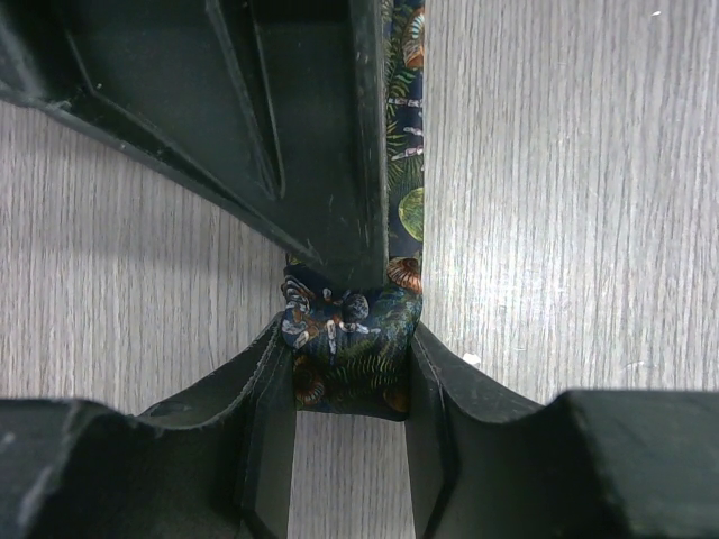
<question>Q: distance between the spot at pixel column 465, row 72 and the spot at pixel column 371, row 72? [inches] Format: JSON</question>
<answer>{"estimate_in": 3.7}</answer>
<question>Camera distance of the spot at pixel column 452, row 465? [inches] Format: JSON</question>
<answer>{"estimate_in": 2.7}</answer>
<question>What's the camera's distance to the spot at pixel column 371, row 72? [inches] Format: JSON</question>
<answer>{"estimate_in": 2.9}</answer>
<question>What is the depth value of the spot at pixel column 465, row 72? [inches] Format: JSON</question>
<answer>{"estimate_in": 6.0}</answer>
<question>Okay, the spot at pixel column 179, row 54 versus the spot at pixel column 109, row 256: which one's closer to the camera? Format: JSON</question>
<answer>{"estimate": "spot at pixel column 179, row 54"}</answer>
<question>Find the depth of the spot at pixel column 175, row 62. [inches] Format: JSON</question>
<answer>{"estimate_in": 3.1}</answer>
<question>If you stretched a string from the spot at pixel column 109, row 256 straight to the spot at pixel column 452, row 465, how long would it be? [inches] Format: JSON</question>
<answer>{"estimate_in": 5.6}</answer>
